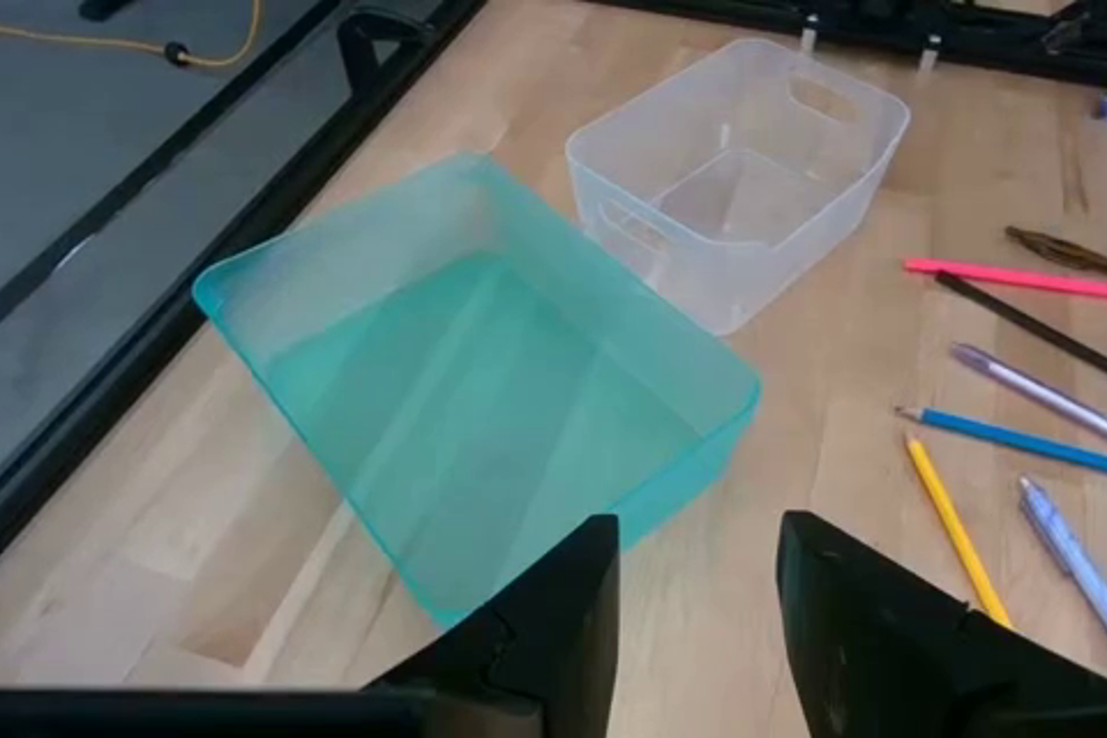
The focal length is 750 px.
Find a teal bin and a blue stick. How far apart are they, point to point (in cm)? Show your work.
Teal bin: at (510, 402), depth ≈ 43.1 cm
Blue stick: at (981, 430), depth ≈ 41.9 cm
Difference in the image plane ≈ 26.7 cm
Depth difference = 43.1 − 41.9 = 1.2 cm
Total distance = √(difference in the image plane² + depth difference²) = √(26.7² + 1.2²) = 26.7 cm
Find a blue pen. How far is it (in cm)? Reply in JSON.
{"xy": [1052, 538], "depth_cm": 38.0}
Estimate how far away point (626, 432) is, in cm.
42.1
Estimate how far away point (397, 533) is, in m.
0.381
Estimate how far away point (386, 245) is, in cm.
46.1
